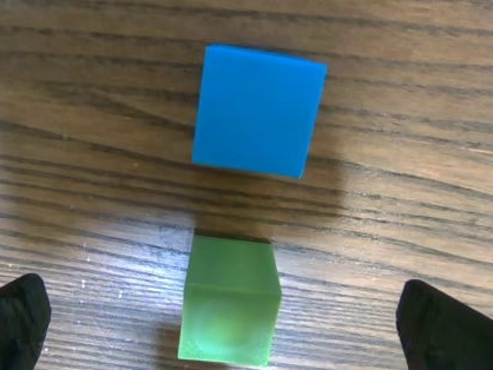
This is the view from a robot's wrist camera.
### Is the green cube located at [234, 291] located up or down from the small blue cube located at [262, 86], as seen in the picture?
Down.

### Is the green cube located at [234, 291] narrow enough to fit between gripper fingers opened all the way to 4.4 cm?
Yes.

